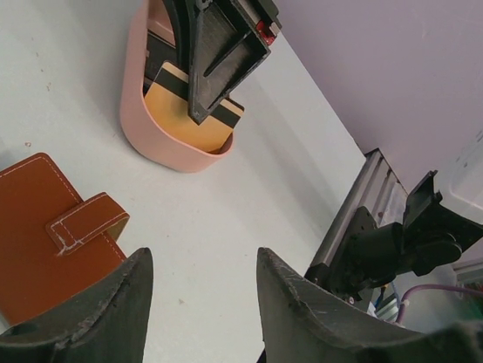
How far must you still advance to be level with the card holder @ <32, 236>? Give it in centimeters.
4.4 cm

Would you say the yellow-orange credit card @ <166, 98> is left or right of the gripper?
left

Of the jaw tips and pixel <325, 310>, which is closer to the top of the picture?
the jaw tips

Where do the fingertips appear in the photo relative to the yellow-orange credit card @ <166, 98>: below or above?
below

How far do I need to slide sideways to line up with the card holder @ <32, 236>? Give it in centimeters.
left by 9.8 cm

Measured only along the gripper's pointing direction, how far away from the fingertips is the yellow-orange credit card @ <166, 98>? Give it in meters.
0.186 m

